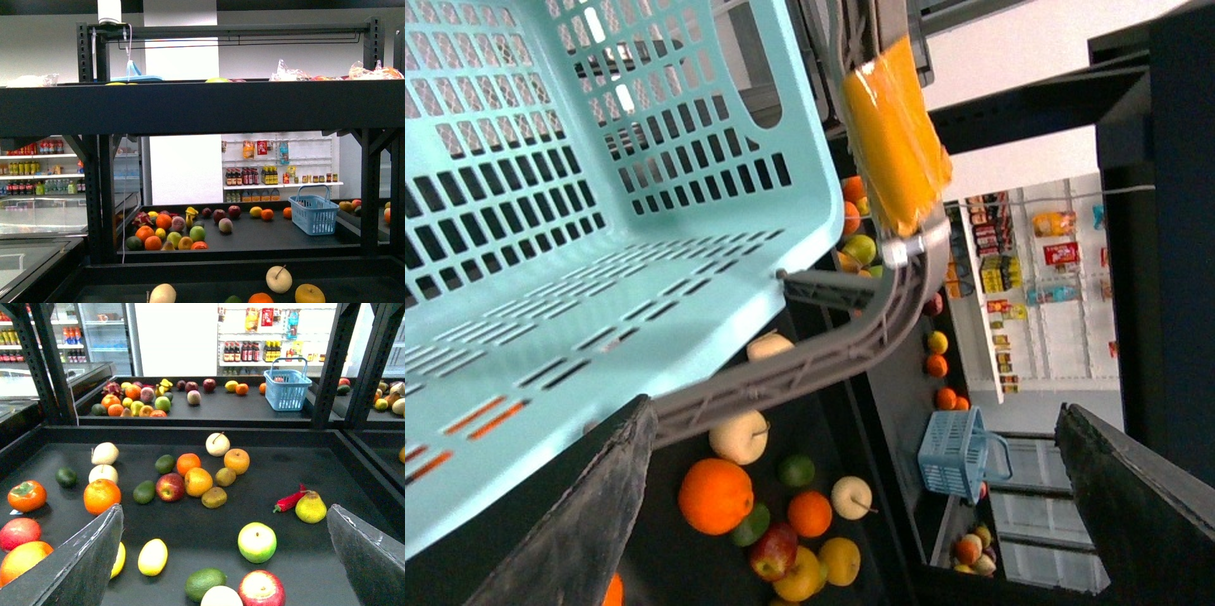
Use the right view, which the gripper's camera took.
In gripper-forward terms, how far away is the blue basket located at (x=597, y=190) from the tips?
Around 32 cm.

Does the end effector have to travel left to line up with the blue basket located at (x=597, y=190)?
Yes.

